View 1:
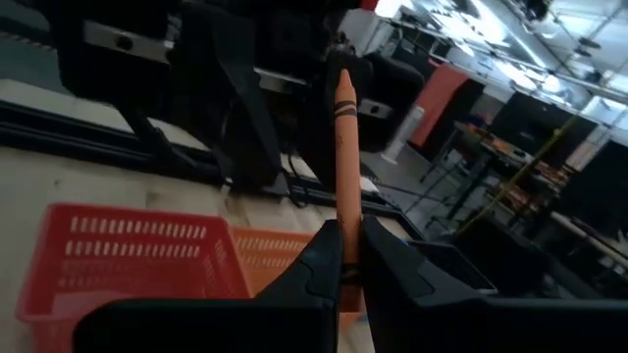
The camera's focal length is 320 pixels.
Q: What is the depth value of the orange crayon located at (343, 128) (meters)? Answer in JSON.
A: {"result_m": 0.11}
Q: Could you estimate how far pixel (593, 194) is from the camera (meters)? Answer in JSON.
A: {"result_m": 2.45}
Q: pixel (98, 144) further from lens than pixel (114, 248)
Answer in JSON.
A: {"result": true}
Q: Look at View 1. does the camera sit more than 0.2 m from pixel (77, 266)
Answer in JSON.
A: {"result": true}
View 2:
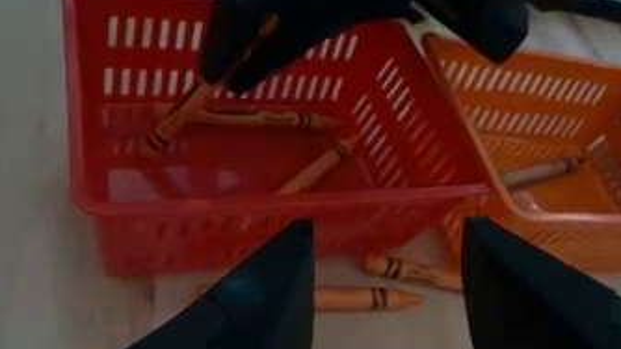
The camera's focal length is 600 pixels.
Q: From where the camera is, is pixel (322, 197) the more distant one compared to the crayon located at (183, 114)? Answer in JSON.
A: {"result": false}
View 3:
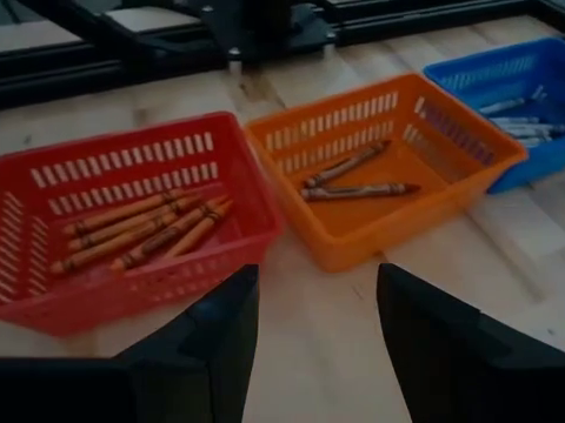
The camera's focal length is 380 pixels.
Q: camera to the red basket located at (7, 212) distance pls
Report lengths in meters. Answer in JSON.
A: {"result_m": 0.22}
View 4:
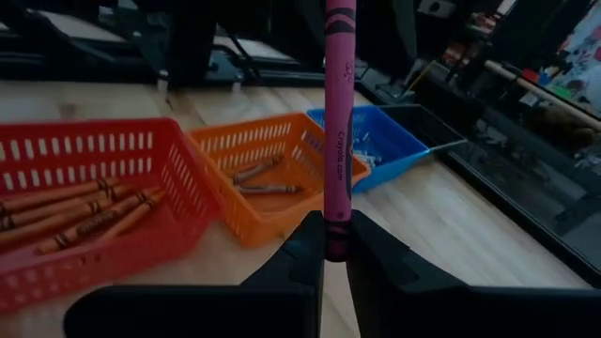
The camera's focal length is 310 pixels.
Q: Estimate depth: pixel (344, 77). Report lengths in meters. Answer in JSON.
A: {"result_m": 0.09}
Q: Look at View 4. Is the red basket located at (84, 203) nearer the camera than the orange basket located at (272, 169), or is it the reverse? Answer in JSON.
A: {"result": "red basket"}
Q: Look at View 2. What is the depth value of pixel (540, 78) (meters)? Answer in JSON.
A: {"result_m": 0.33}
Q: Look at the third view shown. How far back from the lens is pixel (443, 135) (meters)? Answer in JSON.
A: {"result_m": 0.29}
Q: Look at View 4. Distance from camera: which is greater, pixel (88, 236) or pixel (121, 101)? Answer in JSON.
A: {"result": "pixel (121, 101)"}
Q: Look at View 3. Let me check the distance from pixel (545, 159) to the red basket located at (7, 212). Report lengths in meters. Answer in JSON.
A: {"result_m": 0.36}
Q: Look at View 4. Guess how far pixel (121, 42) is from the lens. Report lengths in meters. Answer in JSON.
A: {"result_m": 0.40}
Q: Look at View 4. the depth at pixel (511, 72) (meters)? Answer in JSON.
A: {"result_m": 2.34}
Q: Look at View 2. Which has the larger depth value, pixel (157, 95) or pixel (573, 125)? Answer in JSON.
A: {"result": "pixel (573, 125)"}
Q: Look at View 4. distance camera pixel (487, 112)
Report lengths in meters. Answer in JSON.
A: {"result_m": 2.49}
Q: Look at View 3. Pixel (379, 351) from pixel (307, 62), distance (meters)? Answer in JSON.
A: {"result_m": 0.31}
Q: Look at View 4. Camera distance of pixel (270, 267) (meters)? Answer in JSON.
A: {"result_m": 0.07}
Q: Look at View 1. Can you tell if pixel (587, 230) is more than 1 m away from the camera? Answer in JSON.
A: {"result": true}
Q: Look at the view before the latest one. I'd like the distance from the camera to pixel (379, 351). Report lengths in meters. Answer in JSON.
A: {"result_m": 0.22}
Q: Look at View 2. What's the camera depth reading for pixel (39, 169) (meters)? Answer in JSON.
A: {"result_m": 0.24}
